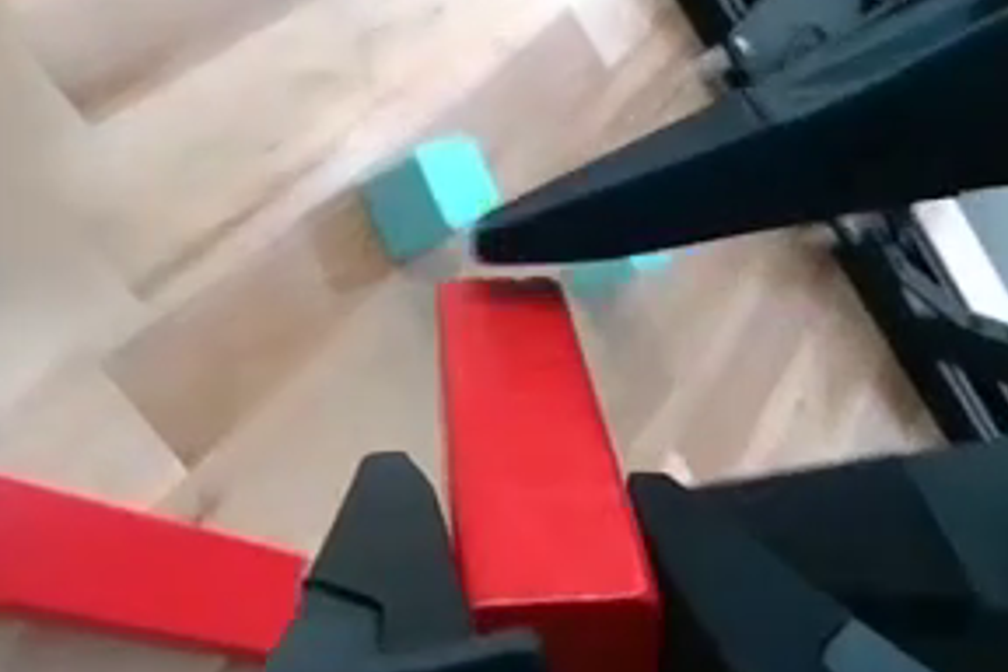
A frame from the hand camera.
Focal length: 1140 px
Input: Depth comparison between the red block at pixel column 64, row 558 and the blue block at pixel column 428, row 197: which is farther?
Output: The blue block.
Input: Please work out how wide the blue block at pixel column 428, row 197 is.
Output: 1.7 inches.
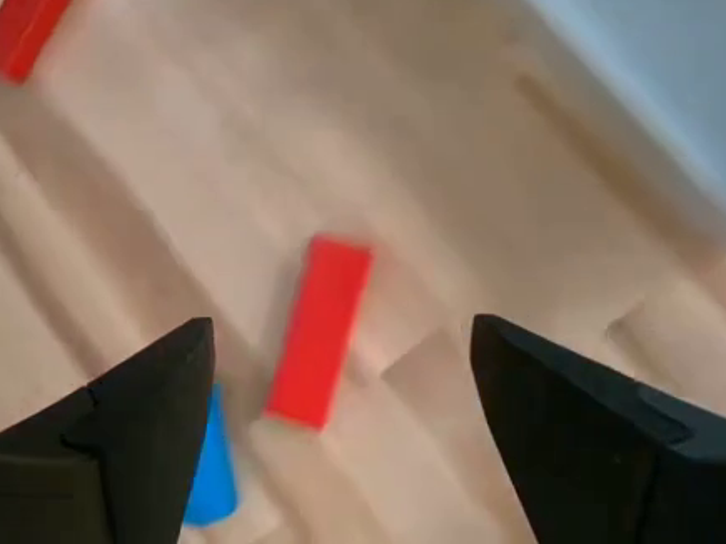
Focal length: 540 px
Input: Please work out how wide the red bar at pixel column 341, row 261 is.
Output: 1.1 inches.
